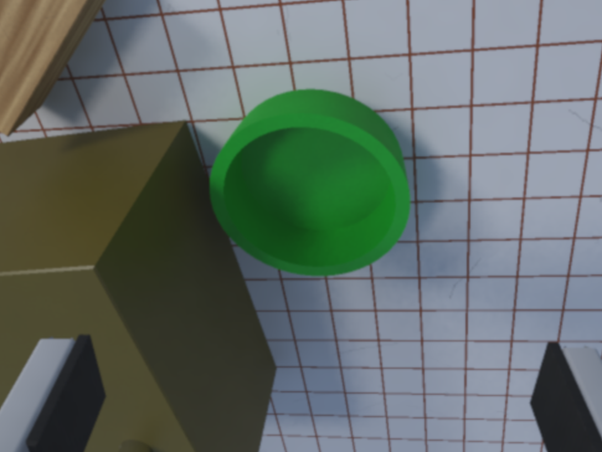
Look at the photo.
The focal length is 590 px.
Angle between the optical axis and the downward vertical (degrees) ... 40
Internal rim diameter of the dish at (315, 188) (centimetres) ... 5.0
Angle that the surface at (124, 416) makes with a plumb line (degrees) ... 90
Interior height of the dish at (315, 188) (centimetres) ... 1.6
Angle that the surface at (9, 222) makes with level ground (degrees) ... 90
